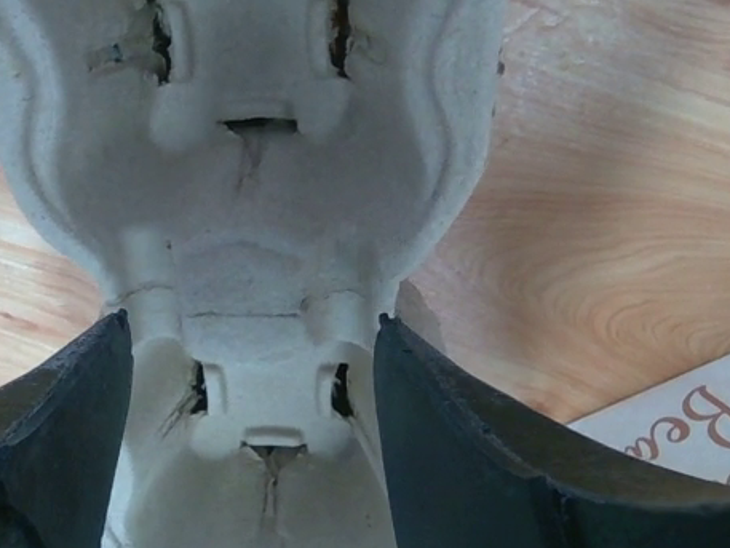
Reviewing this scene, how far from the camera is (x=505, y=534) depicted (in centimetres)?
7.7

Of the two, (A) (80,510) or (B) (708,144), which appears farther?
(B) (708,144)

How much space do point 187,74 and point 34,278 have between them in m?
0.116

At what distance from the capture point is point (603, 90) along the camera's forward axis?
8.88 inches

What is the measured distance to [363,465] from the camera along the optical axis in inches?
8.93

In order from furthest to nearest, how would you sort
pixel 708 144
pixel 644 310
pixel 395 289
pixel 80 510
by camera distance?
pixel 644 310
pixel 708 144
pixel 395 289
pixel 80 510

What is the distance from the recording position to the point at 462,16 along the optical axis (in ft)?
0.431

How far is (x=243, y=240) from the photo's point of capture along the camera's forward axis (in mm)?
152

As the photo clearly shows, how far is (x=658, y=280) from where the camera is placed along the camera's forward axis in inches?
10.21

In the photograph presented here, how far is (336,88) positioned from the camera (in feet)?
0.577

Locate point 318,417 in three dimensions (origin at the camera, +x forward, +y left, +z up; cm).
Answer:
(23.1, 1.6, -4.7)

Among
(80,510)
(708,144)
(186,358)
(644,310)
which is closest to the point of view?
(80,510)

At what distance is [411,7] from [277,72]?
2.02 inches

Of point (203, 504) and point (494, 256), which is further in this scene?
point (494, 256)

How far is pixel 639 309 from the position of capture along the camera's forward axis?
10.41 inches

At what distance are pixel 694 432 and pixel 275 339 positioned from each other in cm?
17.0

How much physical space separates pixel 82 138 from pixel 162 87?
0.033m

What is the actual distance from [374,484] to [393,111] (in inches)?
4.86

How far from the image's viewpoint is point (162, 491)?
0.214 m

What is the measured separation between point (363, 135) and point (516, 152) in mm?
80

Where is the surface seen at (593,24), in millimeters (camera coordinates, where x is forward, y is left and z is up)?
(216, -67, 75)

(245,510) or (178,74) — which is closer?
(178,74)

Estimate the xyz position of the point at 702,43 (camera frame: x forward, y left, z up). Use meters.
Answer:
(0.221, -0.100, 0.069)
